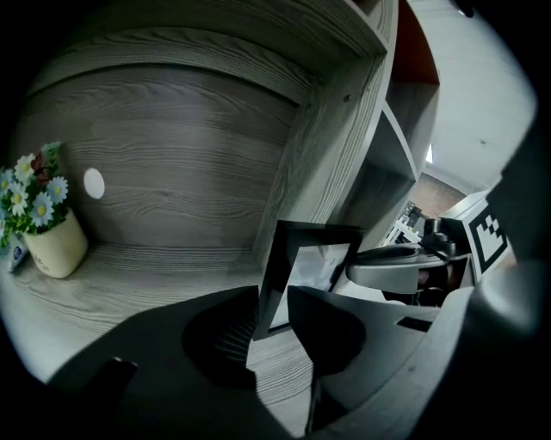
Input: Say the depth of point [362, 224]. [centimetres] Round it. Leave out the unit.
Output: 31
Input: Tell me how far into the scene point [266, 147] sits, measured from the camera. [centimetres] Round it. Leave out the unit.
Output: 19
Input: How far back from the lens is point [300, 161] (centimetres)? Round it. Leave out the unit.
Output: 16
